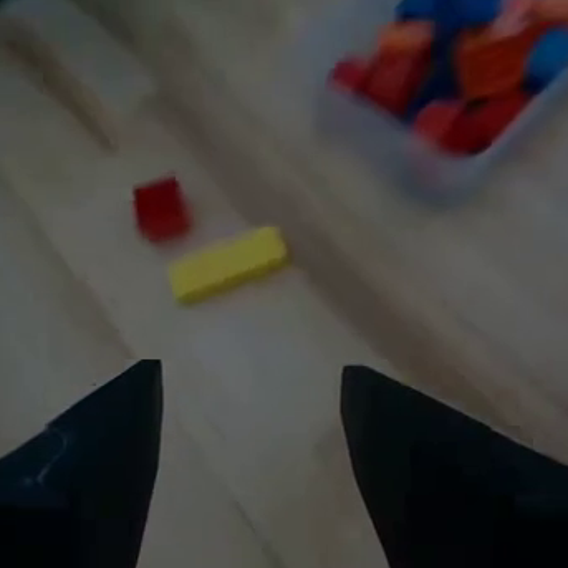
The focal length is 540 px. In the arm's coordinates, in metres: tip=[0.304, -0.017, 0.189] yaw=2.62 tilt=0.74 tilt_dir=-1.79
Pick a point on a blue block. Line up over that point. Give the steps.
Blue block: at (557, 52)
Going straight down, the gripper lands at: (325, 446)
Gap right in the picture: about 0.147 m
Gap up in the picture: about 0.215 m
Picture right, in the arm's axes = (cos(yaw), sin(yaw)) = (cos(2.62), sin(2.62)) = (-0.867, 0.498)
Picture up, in the arm's axes = (-sin(yaw), cos(yaw)) = (-0.498, -0.867)
Move = gap right * picture right + gap up * picture up = 0.147 * (-0.867, 0.498) + 0.215 * (-0.498, -0.867) = (-0.235, -0.113) m
Goal = tip + move = (0.304, -0.017) + (-0.235, -0.113) = (0.069, -0.130) m
Distance to move = sqrt((-0.235)^2 + (-0.113)^2) = 0.261 m
Lined up before the move (within 0.02 m)? 0.261 >= 0.02, so no
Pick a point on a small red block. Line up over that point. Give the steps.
Small red block: at (163, 219)
Going straight down, the gripper lands at: (325, 446)
Gap right in the picture: about -0.090 m
Gap up in the picture: about 0.136 m
Picture right, in the arm's axes = (cos(yaw), sin(yaw)) = (cos(2.62), sin(2.62)) = (-0.867, 0.498)
Picture up, in the arm's axes = (-sin(yaw), cos(yaw)) = (-0.498, -0.867)
Move = gap right * picture right + gap up * picture up = -0.090 * (-0.867, 0.498) + 0.136 * (-0.498, -0.867) = (0.010, -0.163) m
Goal = tip + move = (0.304, -0.017) + (0.010, -0.163) = (0.314, -0.180) m
Distance to move = sqrt(0.010^2 + (-0.163)^2) = 0.163 m
Lined up before the move (within 0.02 m)? 0.163 >= 0.02, so no
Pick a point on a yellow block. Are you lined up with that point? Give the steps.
Yellow block: at (244, 259)
Going straight down, the gripper lands at: (325, 446)
Gap right in the picture: about -0.041 m
Gap up in the picture: about 0.109 m
Picture right, in the arm's axes = (cos(yaw), sin(yaw)) = (cos(2.62), sin(2.62)) = (-0.867, 0.498)
Picture up, in the arm's axes = (-sin(yaw), cos(yaw)) = (-0.498, -0.867)
Move = gap right * picture right + gap up * picture up = -0.041 * (-0.867, 0.498) + 0.109 * (-0.498, -0.867) = (-0.019, -0.115) m
Goal = tip + move = (0.304, -0.017) + (-0.019, -0.115) = (0.285, -0.132) m
Distance to move = sqrt((-0.019)^2 + (-0.115)^2) = 0.117 m
Lined up (within 0.02 m)? 0.117 >= 0.02, so no
